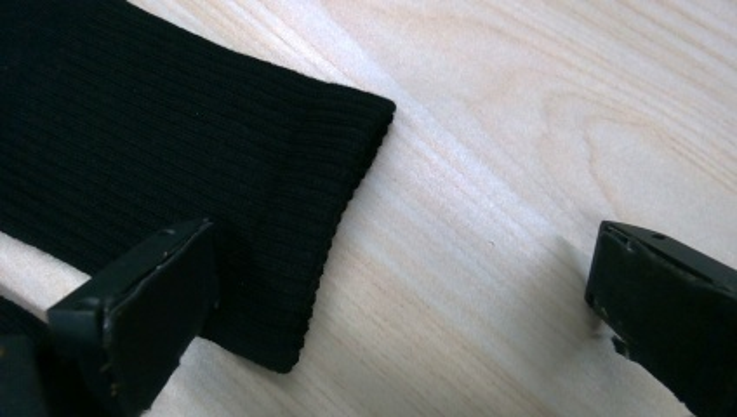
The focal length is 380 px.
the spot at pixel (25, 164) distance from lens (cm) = 9.5
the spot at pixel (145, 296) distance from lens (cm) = 6.1
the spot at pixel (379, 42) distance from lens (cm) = 11.8
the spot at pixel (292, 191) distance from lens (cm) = 9.0
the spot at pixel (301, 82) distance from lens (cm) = 10.5
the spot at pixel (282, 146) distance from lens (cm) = 9.5
